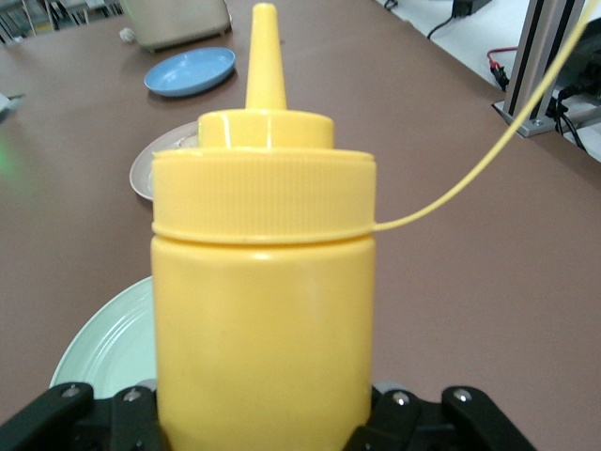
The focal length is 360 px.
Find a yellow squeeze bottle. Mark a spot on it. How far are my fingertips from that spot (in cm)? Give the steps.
Where the fingertips would meet: pixel (278, 359), depth: about 16.4 cm
Yellow squeeze bottle: pixel (264, 223), depth: about 6.9 cm
Ahead = object depth - fingertip depth = 6.9 - 16.4 = -9.5 cm
Right of the fingertips: about 0.4 cm
Down from the fingertips: about -6.0 cm
Total distance = sqrt(ahead^2 + right^2 + down^2) = sqrt((-9.5)^2 + 0.4^2 + (-6.0)^2) = 11.2 cm
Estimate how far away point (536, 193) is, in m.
0.400
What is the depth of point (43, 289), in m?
0.422
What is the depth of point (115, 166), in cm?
58.9
